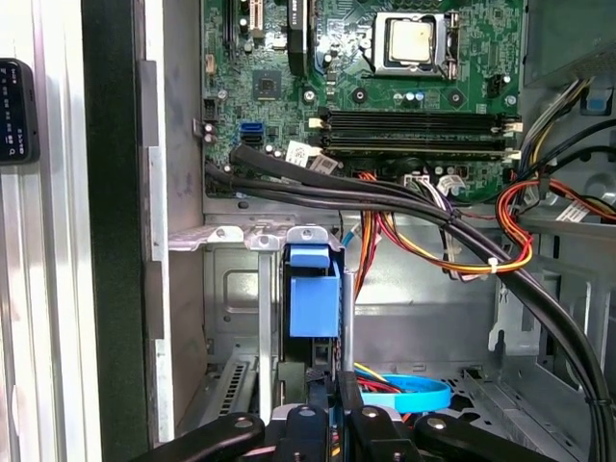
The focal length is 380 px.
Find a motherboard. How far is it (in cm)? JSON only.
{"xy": [395, 89], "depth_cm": 29.2}
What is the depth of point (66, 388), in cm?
32.6
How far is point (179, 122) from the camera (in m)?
0.242
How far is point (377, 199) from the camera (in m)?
0.233
